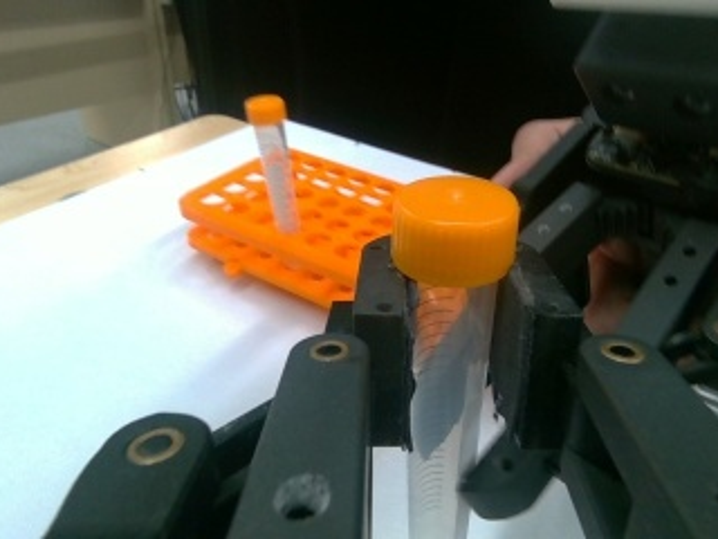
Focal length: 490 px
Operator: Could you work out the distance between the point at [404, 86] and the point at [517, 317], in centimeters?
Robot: 116.9 cm
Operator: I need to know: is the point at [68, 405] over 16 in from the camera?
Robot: no
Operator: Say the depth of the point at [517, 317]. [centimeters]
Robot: 8.0 cm
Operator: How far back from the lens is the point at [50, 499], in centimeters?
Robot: 22.3 cm
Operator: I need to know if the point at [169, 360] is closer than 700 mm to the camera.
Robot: yes
